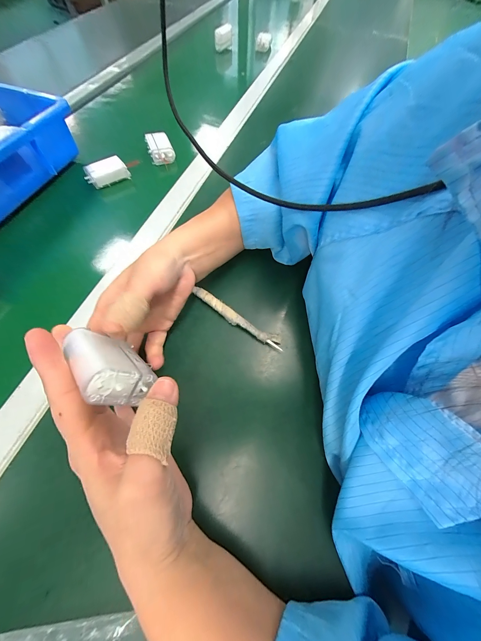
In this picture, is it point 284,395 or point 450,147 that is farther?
point 284,395

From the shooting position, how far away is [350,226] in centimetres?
20.0

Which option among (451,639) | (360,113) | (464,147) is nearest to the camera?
(464,147)

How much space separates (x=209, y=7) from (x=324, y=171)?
102.6 cm

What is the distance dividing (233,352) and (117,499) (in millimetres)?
168

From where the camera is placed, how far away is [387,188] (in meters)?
0.181

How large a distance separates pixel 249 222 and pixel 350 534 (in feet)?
0.919

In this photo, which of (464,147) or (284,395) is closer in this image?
(464,147)

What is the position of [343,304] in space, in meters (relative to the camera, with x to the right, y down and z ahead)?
(0.083, -0.013, 0.194)

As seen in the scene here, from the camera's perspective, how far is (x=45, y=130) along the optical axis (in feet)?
1.079

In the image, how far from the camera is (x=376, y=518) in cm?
14.8

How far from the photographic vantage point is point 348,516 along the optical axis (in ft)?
0.523

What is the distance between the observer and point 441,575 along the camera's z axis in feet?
0.386

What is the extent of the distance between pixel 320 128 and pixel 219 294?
0.201 meters

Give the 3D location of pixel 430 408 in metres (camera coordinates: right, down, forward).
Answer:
(0.099, 0.046, 0.126)

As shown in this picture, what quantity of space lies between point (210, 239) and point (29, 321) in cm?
33.9

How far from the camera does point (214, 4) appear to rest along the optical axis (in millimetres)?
779

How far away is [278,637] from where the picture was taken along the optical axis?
0.434 ft

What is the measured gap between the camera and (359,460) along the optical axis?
159mm

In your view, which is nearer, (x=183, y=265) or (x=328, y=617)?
(x=328, y=617)

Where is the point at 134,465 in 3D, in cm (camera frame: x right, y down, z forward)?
(-5.5, 7.5, 12.4)

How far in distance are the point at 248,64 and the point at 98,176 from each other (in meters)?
1.527

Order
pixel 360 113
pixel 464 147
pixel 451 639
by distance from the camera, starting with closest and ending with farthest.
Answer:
pixel 464 147, pixel 451 639, pixel 360 113
